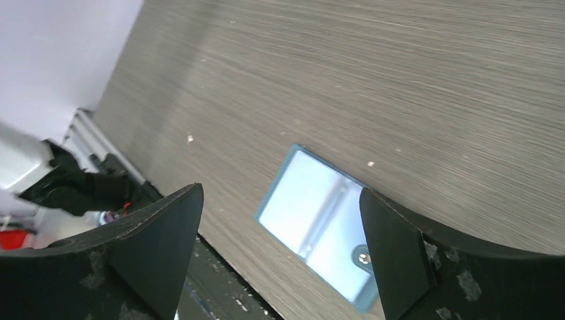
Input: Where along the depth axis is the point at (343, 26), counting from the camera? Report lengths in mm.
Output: Approximately 333mm.
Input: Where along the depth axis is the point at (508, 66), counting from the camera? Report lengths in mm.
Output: Approximately 242mm.
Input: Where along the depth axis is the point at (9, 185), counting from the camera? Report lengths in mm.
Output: Approximately 340mm.
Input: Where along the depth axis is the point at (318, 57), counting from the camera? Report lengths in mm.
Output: Approximately 344mm.
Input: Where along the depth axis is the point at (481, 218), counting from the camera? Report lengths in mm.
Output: Approximately 234mm.
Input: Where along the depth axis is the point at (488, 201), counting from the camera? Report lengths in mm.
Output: Approximately 234mm.
